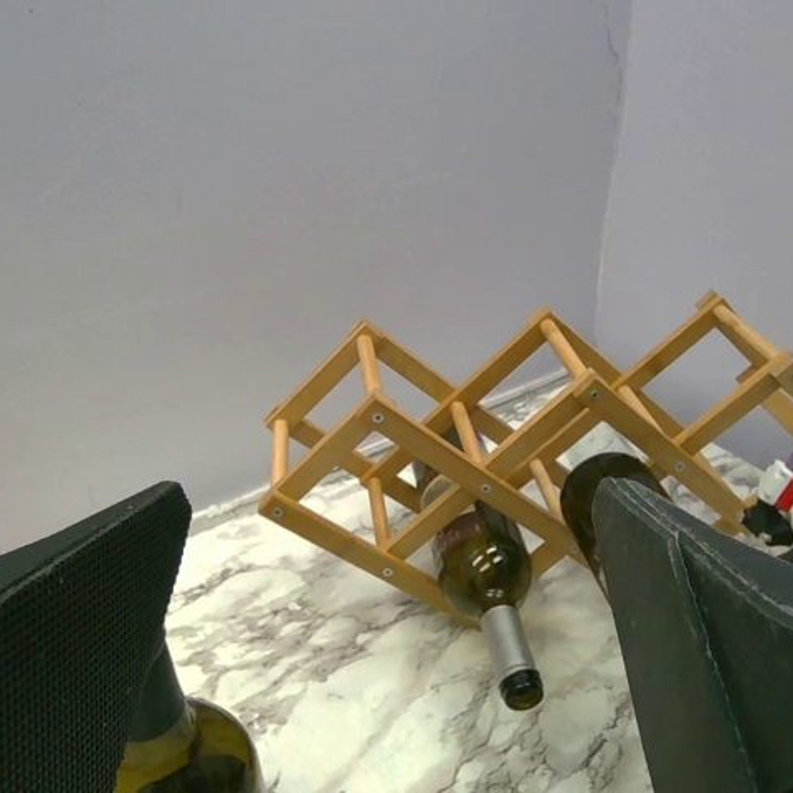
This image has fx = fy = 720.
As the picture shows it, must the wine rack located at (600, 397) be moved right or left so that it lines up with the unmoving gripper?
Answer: left
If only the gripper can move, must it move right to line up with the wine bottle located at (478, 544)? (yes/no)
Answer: yes
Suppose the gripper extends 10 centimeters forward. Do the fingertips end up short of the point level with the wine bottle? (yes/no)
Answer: yes
